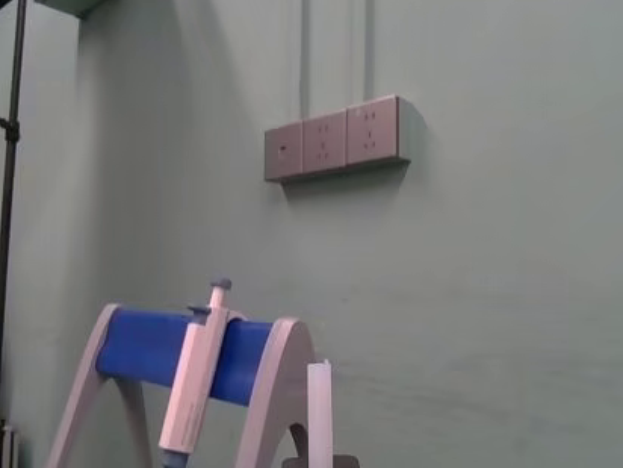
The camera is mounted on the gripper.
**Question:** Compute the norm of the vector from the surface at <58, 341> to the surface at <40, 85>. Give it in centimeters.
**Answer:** It's about 78.5 cm.

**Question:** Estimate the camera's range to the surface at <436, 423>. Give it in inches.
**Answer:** Around 30.8 in.

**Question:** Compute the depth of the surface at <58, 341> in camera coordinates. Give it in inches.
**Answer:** Close to 61.1 in.

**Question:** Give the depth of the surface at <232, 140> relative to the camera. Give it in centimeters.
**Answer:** 112.8 cm, roughly.

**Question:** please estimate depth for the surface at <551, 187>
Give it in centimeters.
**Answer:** Somewhere near 71.9 cm.

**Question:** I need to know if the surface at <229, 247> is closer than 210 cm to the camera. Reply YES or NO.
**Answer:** YES.

